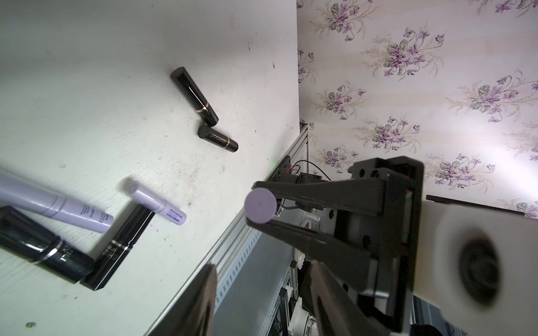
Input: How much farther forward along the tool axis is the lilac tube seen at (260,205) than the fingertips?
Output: 1.6 centimetres.
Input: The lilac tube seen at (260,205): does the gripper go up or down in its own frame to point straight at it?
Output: Up.
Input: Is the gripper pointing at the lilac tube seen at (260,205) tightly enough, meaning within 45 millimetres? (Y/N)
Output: Y.
